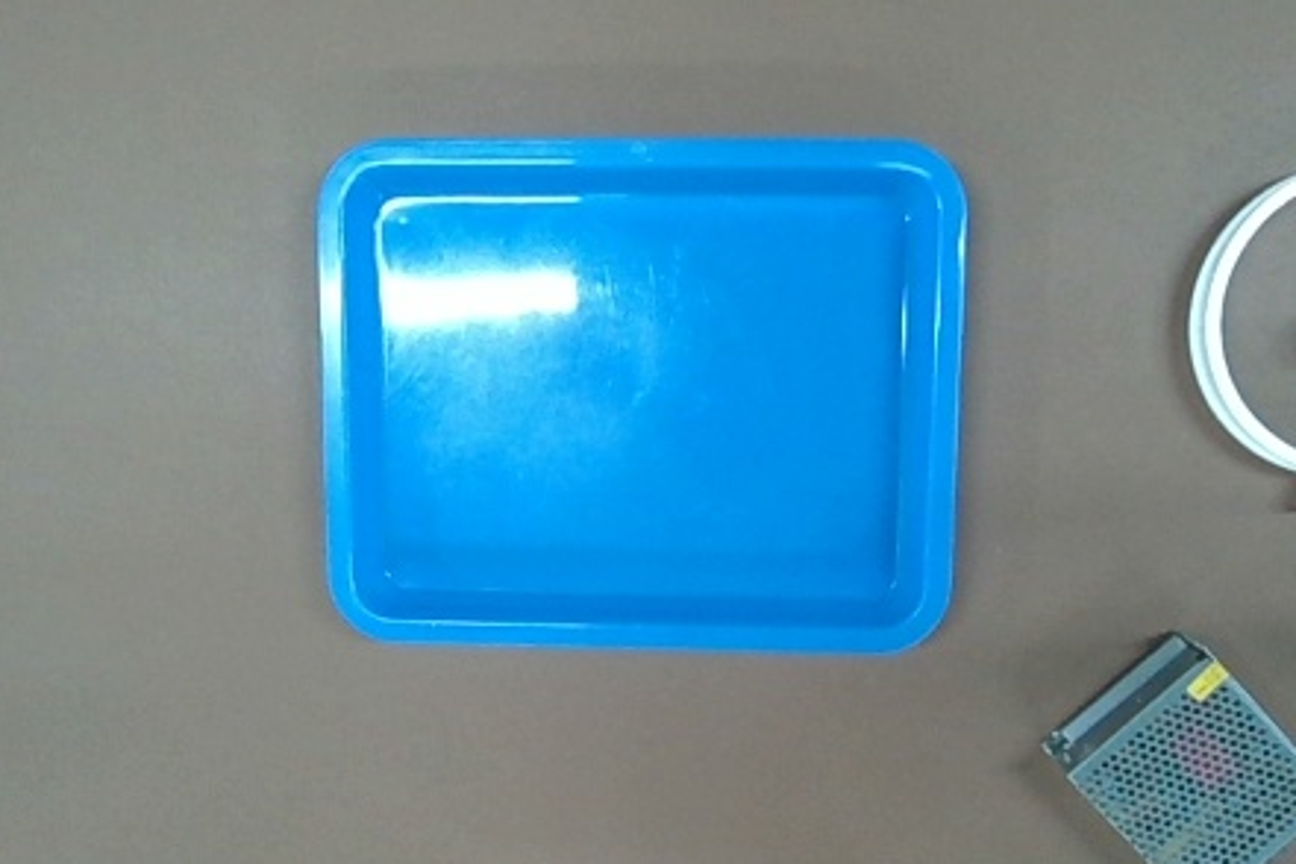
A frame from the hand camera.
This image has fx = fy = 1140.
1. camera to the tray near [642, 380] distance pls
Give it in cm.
The camera is 61.9cm from the tray near [642, 380].
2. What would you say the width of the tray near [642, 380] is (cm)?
About 33.0cm.
